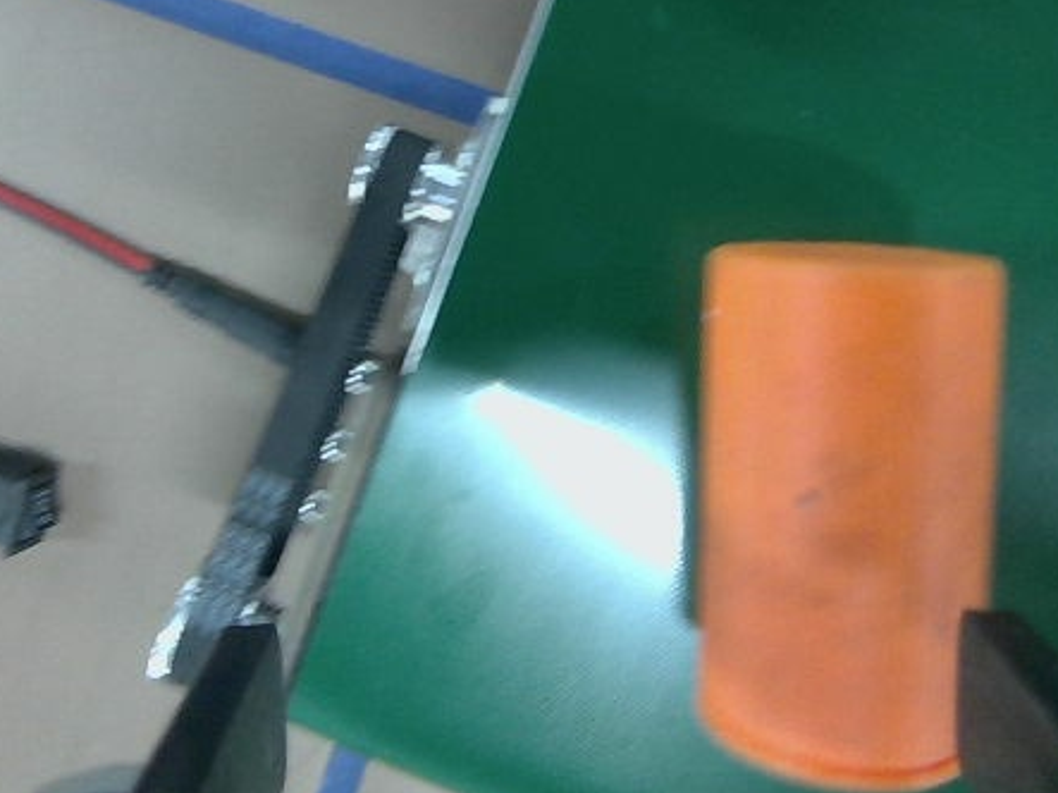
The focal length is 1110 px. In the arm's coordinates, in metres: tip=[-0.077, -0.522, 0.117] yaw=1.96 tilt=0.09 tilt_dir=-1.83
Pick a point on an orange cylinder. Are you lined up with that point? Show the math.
Orange cylinder: pixel (849, 354)
Where the gripper would land: (612, 535)
Error right in the image ~ 0.038 m
Error up in the image ~ 0.038 m
Image right, in the arm's axes = (cos(yaw), sin(yaw)) = (cos(1.96), sin(1.96)) = (-0.379, 0.925)
Image up, in the arm's axes = (-sin(yaw), cos(yaw)) = (-0.925, -0.379)
Move = error right * image right + error up * image up = 0.038 * (-0.379, 0.925) + 0.038 * (-0.925, -0.379) = (-0.050, 0.021) m
Goal = tip + move = (-0.077, -0.522) + (-0.050, 0.021) = (-0.127, -0.501) m
Distance to move = sqrt((-0.050)**2 + 0.021**2) = 0.054 m
Lined up (within 0.02 m)? 0.054 >= 0.02, so no
